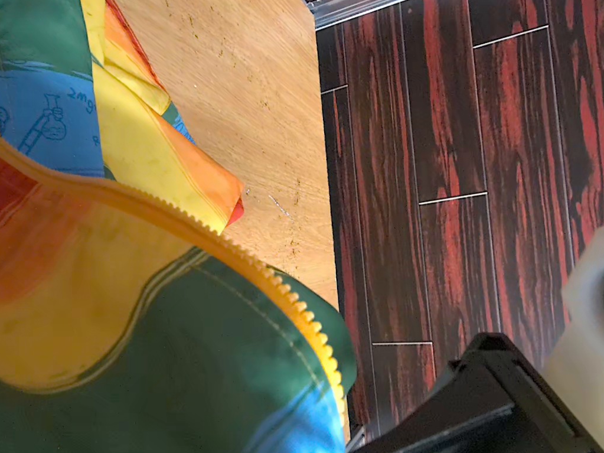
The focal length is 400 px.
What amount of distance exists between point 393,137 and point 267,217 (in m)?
0.320

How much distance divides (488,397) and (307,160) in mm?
540

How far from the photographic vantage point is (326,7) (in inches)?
29.80

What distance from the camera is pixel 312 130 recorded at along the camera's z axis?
0.674m

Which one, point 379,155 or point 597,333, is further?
point 379,155

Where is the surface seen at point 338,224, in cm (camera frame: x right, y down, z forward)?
(7.4, 0.0, 74.7)

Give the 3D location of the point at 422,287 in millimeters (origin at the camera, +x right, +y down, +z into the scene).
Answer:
(213, 101, 669)

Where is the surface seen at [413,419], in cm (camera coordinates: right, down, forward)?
(3.8, 6.1, 12.6)

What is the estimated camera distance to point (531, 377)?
5.59 inches

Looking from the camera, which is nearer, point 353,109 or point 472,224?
point 472,224

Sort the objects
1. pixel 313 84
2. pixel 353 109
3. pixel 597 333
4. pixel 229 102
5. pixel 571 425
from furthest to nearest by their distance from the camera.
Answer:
pixel 353 109 > pixel 313 84 > pixel 229 102 > pixel 571 425 > pixel 597 333

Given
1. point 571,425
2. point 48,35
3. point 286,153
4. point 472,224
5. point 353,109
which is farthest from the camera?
point 353,109

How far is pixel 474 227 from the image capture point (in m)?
0.638

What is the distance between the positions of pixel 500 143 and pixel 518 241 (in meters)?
0.152

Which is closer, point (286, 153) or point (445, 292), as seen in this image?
point (286, 153)

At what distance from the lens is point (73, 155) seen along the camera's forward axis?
0.860ft

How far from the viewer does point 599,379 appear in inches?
4.50

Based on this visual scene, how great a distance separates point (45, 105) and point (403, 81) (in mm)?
593

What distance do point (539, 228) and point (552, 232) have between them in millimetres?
20

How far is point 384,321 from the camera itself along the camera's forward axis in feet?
2.278

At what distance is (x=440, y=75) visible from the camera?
0.685m

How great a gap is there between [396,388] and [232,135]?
1.602ft

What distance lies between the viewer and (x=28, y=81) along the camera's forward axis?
0.251 metres
